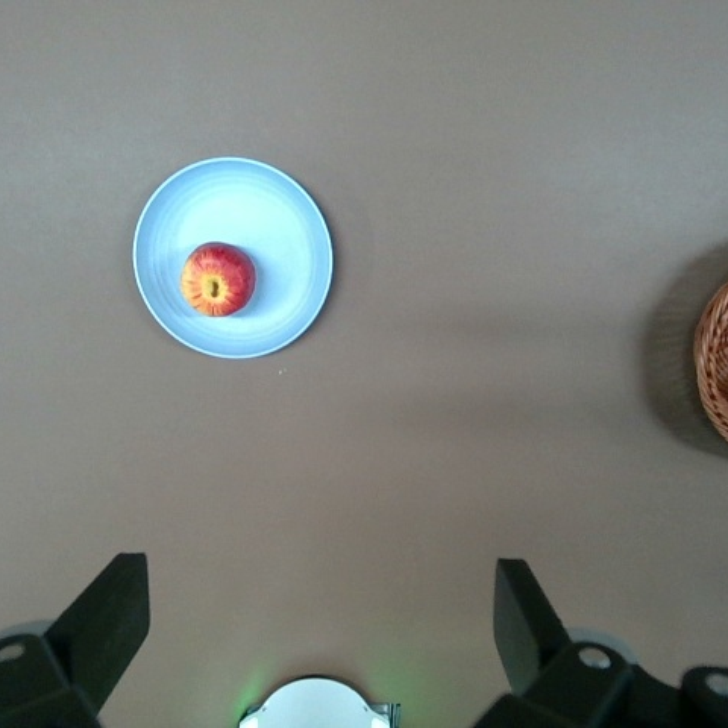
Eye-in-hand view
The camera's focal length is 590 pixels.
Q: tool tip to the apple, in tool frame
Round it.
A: Left by 12 cm, up by 12 cm, forward by 40 cm.
